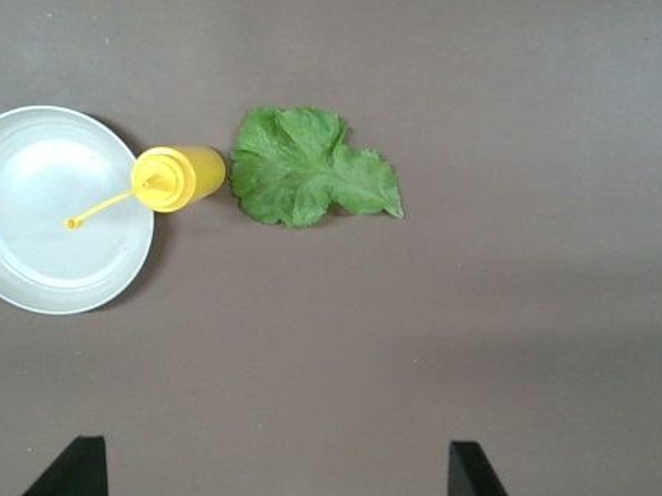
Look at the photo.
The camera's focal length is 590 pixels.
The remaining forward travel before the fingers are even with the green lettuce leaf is 398 mm.
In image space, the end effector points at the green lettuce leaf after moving up.
